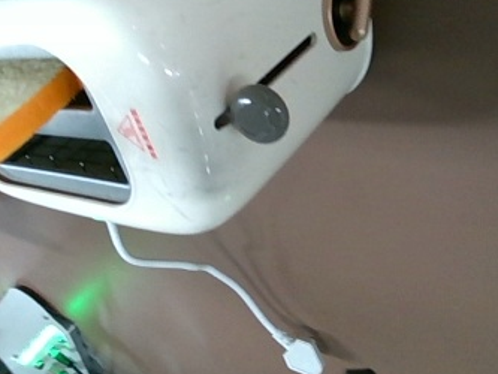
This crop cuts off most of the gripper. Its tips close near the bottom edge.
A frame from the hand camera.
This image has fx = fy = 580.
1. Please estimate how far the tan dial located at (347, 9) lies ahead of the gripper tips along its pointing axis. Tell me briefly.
5.7 inches along the approach axis.
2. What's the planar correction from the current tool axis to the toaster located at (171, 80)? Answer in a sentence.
Jog 0.4 inches left and 3.1 inches up.
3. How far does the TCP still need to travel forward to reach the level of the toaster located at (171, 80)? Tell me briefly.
Around 2.7 inches forward.
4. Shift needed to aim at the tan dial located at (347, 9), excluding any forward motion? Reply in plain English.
2.8 inches right and 4.5 inches up to line up with the tan dial located at (347, 9).
